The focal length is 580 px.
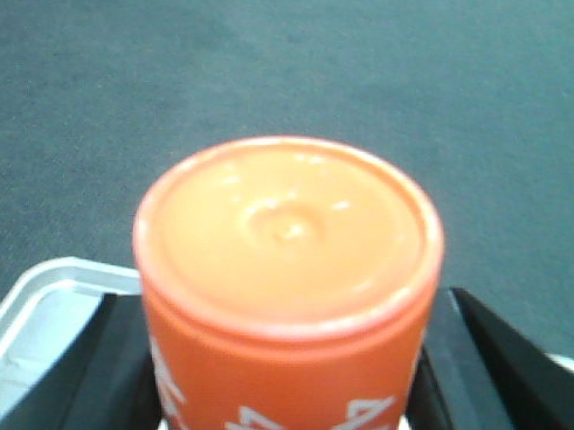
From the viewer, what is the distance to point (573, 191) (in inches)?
12.89

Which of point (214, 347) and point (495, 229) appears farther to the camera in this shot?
point (495, 229)

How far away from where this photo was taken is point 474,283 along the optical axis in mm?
268

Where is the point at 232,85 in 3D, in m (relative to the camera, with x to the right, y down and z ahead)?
(-0.036, -0.086, 0.376)

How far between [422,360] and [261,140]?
43 mm

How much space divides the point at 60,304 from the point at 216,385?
6.96 inches

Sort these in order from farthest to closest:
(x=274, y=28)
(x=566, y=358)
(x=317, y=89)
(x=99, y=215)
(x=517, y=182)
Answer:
1. (x=274, y=28)
2. (x=317, y=89)
3. (x=517, y=182)
4. (x=99, y=215)
5. (x=566, y=358)

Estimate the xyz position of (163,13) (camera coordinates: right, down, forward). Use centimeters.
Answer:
(-9.9, -16.1, 45.0)

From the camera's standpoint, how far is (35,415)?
0.08 meters

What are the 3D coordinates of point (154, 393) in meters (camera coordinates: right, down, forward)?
(-0.021, 0.028, 0.093)

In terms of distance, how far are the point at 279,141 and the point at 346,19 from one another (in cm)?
41.2

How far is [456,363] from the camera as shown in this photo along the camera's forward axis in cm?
9.0

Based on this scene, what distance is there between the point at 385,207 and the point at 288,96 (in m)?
0.30

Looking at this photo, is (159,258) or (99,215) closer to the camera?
(159,258)

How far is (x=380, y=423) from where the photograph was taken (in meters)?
0.09

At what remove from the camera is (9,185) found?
284 mm

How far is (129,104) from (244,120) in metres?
0.07

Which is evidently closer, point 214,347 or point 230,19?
point 214,347

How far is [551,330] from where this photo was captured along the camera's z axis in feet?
0.83

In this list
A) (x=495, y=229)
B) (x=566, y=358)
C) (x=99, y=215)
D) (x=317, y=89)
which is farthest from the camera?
(x=317, y=89)

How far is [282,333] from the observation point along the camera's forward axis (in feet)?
0.23

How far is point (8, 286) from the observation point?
24.0cm

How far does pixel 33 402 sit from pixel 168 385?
0.02 metres
